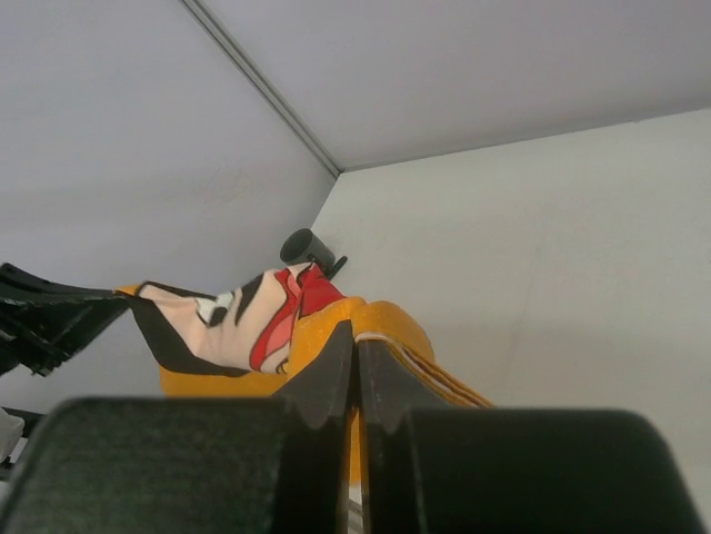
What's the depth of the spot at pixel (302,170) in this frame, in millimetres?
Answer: 1143
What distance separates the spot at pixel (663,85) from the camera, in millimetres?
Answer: 662
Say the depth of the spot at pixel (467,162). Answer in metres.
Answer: 0.890
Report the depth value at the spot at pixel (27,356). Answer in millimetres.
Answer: 397
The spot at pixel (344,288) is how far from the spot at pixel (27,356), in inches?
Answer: 22.4
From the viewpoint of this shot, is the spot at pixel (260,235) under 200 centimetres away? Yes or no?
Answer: yes
